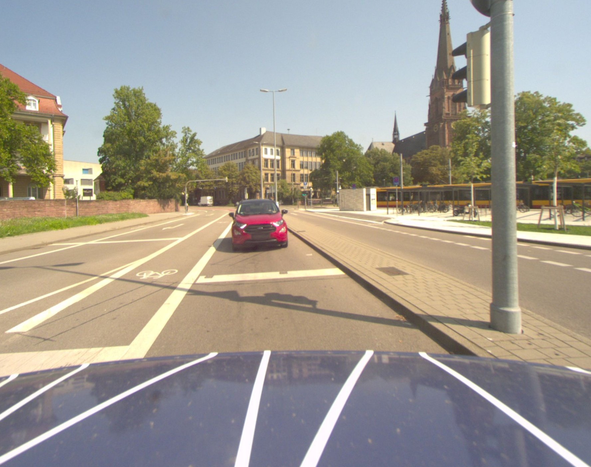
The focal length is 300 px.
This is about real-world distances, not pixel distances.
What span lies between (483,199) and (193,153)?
140 ft

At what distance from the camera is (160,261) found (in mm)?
8898

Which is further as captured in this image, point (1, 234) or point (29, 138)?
point (29, 138)

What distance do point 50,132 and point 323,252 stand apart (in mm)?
49496

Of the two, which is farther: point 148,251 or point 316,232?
point 316,232

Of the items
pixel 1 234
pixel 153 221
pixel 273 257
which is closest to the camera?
pixel 273 257

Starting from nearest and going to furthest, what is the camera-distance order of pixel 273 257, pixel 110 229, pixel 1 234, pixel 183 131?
pixel 273 257, pixel 1 234, pixel 110 229, pixel 183 131

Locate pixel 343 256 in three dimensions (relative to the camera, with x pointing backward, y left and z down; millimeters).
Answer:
(-8032, -1189, 564)

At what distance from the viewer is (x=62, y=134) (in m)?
42.3

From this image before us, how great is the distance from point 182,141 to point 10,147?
25.9 m

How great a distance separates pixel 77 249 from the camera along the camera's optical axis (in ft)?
38.4

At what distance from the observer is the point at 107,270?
25.6ft

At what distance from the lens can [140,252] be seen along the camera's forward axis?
10.6 metres

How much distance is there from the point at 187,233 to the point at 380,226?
1107cm

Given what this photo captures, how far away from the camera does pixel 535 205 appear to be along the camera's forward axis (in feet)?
116

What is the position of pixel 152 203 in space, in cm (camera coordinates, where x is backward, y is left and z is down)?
(-4519, 2241, -463)

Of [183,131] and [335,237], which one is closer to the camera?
[335,237]

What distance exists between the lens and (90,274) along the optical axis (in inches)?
291

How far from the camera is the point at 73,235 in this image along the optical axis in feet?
53.3

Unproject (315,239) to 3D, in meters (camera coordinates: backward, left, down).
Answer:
(-11.11, -0.68, 0.20)

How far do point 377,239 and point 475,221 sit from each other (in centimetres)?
1176

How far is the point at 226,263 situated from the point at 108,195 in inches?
1515

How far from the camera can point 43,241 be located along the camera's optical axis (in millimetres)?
13787
